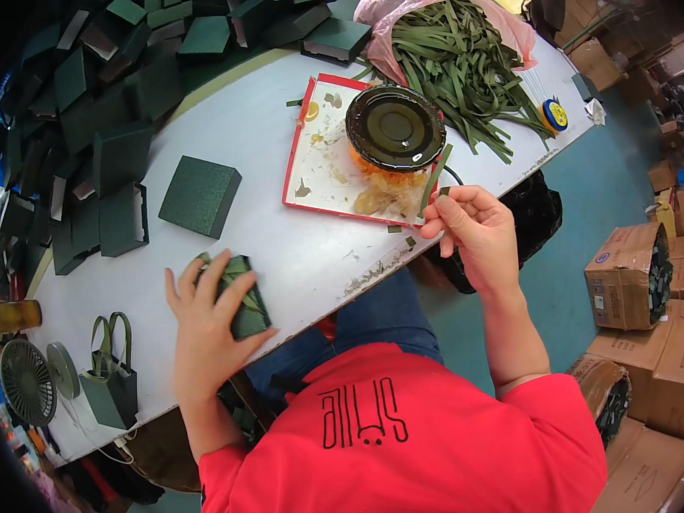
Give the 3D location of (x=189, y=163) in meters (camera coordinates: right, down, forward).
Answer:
(-0.206, -0.122, 0.292)

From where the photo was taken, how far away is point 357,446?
0.19 meters

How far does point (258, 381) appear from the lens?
1.501 ft

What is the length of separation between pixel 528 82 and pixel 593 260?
1.37 m

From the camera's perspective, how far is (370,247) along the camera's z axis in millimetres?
338

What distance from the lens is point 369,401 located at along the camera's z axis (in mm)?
242

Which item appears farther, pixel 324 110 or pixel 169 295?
pixel 324 110

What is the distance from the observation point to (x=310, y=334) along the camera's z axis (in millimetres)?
511

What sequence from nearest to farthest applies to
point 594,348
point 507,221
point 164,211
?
1. point 507,221
2. point 164,211
3. point 594,348

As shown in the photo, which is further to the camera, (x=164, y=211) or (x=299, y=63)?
(x=299, y=63)

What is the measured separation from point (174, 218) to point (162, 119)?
0.19 meters

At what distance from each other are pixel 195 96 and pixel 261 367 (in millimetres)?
502

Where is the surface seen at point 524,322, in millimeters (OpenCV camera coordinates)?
(209, 77, 243)

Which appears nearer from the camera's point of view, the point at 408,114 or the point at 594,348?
the point at 408,114

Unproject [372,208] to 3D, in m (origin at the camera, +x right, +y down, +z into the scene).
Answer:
(0.037, -0.060, 0.322)

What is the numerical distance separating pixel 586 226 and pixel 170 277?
6.459 ft

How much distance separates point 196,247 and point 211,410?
0.701ft

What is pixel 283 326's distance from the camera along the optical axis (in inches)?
12.77

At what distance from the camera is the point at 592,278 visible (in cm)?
101.4

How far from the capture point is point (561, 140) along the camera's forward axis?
372 mm

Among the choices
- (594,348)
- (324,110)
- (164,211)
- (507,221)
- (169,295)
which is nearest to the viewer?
(507,221)

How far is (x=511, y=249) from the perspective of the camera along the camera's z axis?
21.9 cm

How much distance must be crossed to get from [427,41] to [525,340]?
459mm
